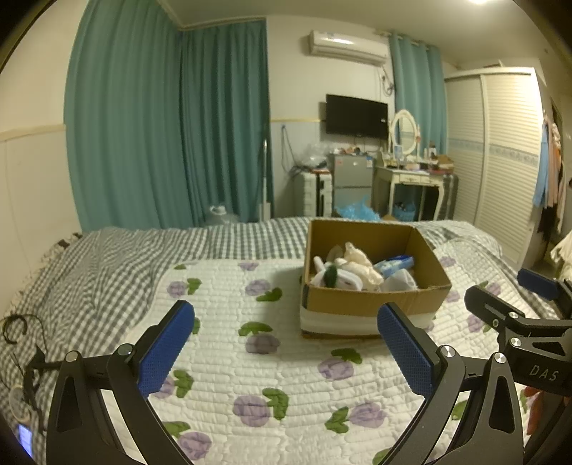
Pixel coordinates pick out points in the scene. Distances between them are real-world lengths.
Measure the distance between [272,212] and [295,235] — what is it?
1804mm

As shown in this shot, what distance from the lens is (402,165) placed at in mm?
1950

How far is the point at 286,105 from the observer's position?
6.329 feet

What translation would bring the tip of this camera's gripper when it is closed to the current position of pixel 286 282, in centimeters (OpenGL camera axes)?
(0.6, -4.5, -28.5)

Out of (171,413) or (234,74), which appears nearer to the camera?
(171,413)

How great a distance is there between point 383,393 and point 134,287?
461 millimetres

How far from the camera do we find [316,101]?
1915 mm

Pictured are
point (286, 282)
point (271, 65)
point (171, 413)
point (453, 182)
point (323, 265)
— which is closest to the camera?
point (171, 413)

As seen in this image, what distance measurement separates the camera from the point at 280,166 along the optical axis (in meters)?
2.173

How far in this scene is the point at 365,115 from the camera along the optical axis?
1.937 m

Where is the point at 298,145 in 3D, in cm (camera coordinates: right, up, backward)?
(15.1, 96.6, -209.4)

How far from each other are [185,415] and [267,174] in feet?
7.229

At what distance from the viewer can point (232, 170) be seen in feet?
7.146

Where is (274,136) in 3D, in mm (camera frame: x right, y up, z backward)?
(-99, 1050, -2054)

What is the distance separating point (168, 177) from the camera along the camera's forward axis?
1664mm

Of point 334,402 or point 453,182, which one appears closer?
point 334,402

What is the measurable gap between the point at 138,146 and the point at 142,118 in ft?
0.756

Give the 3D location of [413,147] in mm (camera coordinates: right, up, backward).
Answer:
(1510, 1086, -2078)

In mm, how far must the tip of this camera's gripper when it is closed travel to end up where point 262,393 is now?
190

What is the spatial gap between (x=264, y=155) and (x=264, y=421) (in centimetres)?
223.8

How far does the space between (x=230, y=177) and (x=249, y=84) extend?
1.025 meters

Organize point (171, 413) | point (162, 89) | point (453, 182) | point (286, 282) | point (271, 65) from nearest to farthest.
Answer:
1. point (171, 413)
2. point (286, 282)
3. point (162, 89)
4. point (271, 65)
5. point (453, 182)

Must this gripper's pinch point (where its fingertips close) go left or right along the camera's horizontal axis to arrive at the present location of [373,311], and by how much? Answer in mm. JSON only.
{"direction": "right", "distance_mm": 117}

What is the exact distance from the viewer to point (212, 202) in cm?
226.7

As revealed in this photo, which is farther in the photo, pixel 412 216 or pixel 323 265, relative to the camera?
pixel 412 216

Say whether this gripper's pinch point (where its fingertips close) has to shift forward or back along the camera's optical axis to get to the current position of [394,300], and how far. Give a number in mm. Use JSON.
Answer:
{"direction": "forward", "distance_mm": 118}

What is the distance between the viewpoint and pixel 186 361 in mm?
264
